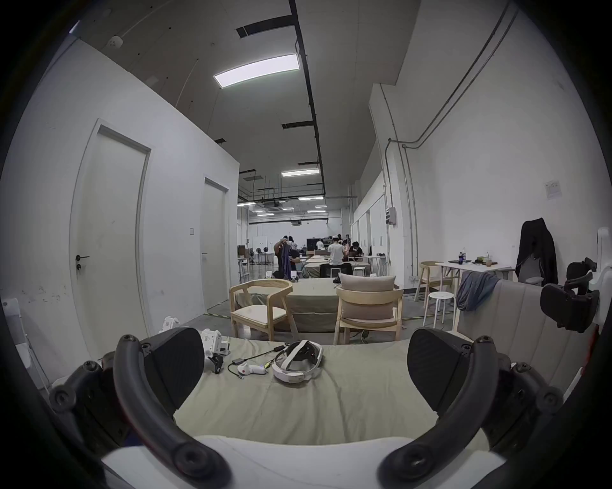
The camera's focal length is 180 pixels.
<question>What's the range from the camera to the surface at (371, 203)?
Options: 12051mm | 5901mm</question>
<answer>5901mm</answer>
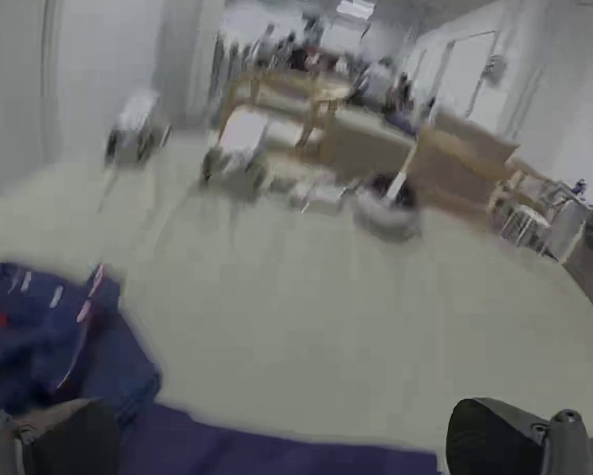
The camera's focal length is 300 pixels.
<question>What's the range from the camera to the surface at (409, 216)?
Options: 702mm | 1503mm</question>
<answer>702mm</answer>
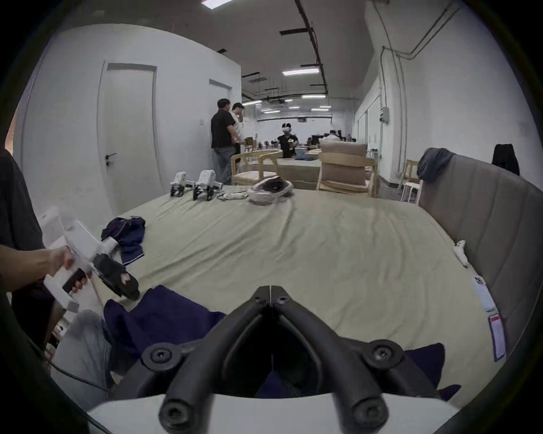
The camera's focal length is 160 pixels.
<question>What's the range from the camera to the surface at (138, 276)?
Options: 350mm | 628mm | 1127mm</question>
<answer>350mm</answer>
